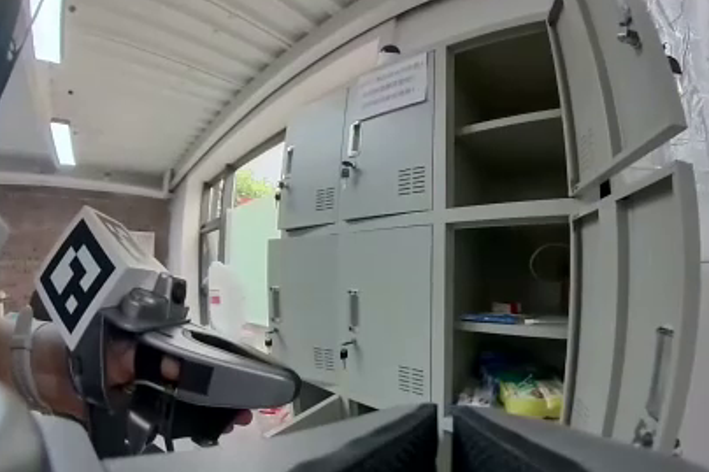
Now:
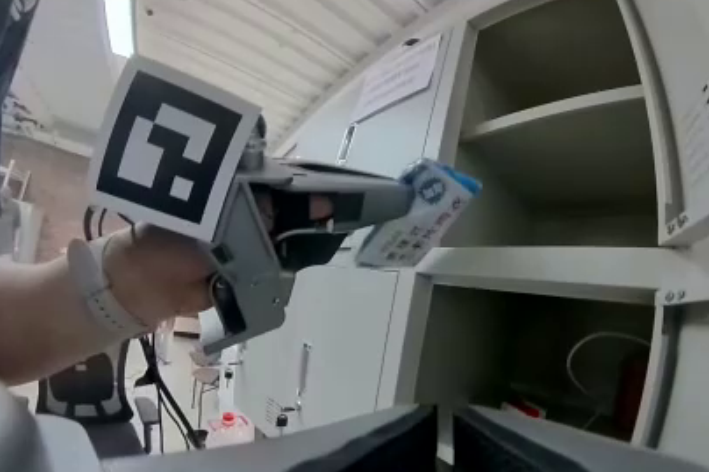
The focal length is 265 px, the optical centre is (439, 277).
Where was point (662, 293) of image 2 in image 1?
[571, 216]
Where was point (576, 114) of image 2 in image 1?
[524, 124]
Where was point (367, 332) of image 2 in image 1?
[414, 265]
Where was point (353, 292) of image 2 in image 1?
[395, 243]
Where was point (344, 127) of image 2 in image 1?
[347, 123]
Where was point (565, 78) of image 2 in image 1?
[511, 84]
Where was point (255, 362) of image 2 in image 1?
[293, 324]
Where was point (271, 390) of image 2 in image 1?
[317, 340]
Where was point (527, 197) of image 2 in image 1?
[485, 167]
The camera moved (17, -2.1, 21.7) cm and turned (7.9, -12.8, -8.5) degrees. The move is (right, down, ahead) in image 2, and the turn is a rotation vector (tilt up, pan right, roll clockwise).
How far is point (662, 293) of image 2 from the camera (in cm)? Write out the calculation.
Same point in image 1: (571, 216)
Lens distortion: too large to triangulate
Depth by eye ≈ 15.1 cm
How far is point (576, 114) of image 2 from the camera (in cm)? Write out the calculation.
Same point in image 1: (524, 124)
Lens distortion: too large to triangulate
Depth by eye ≈ 28.3 cm
